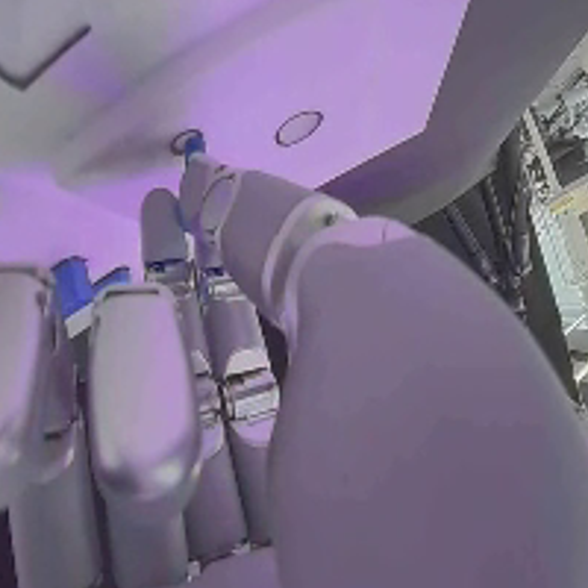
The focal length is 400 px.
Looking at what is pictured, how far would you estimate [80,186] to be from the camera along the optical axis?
0.13 m

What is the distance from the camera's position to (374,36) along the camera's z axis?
5.42 inches

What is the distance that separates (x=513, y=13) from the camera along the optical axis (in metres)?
0.16

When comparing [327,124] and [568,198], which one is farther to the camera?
[568,198]

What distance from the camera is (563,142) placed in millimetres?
2645

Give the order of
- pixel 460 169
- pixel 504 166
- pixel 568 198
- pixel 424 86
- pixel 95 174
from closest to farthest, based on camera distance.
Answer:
1. pixel 95 174
2. pixel 424 86
3. pixel 460 169
4. pixel 504 166
5. pixel 568 198

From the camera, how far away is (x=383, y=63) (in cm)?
15.8

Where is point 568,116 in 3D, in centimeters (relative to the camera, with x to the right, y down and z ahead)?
(225.9, -120.5, 265.8)

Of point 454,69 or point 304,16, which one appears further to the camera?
point 454,69

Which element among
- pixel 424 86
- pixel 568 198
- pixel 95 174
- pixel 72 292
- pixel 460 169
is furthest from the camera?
pixel 568 198

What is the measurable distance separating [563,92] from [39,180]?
3684mm

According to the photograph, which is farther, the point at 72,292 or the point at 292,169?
the point at 292,169

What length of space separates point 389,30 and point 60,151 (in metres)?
0.12

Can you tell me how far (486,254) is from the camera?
65.2 cm

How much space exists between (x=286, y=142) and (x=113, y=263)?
0.335ft

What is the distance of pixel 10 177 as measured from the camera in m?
0.11

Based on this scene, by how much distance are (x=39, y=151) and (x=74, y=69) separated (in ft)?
0.10

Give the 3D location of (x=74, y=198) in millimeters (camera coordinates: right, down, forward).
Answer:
(-81, -29, 133)

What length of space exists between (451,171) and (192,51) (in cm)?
39.1

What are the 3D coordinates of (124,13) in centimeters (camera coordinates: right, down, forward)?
(-4.1, -5.4, 8.1)

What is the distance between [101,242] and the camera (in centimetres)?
17.0

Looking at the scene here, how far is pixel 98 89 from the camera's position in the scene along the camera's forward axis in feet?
0.32

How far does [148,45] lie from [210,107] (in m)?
0.04
